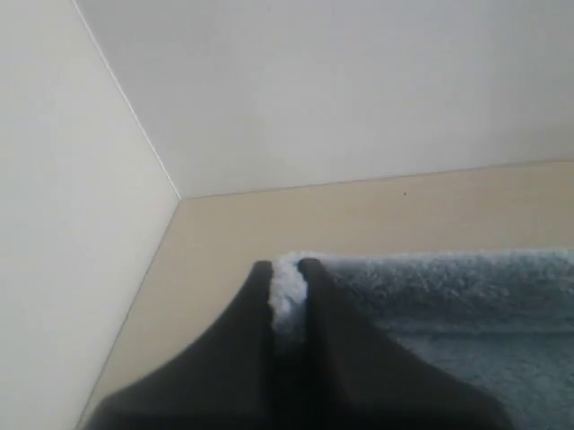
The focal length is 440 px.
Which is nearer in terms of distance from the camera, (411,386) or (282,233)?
(411,386)

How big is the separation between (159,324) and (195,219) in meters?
0.226

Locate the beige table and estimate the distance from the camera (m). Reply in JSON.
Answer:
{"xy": [359, 216], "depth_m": 0.727}

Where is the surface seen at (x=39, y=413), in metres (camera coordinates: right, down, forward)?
(-0.276, 0.246, 0.501)

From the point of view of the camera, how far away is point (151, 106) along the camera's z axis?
74.8cm

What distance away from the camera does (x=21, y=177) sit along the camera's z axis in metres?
0.510

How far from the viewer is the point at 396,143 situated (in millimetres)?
730

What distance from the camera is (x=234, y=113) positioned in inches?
28.88

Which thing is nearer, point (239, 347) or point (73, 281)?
point (239, 347)

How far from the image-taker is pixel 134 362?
0.619 m

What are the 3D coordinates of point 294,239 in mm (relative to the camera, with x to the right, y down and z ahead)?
(15, 73, 724)

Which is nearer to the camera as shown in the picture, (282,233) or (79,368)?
(79,368)

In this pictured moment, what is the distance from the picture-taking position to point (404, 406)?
5.3cm

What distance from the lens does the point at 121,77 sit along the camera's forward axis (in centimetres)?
71.9

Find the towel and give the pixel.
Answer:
[466,304]

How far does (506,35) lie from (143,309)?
65.0 centimetres

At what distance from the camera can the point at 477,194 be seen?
69.8cm

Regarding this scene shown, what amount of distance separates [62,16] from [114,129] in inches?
6.73

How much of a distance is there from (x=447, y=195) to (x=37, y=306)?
0.596 m
